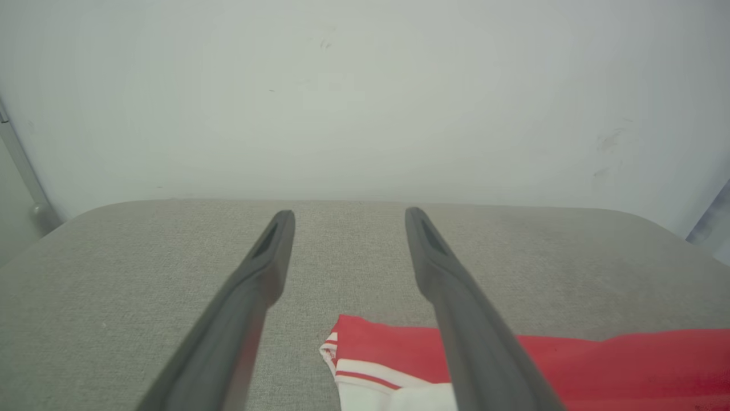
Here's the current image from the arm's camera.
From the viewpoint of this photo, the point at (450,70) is 0.597 m away.
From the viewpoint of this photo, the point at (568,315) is 0.304 m away.
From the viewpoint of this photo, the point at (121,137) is 0.589 m away.
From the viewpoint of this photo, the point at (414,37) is 0.561 m away.
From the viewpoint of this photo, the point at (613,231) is 0.487 m away.
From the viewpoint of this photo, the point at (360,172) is 0.675 m away.
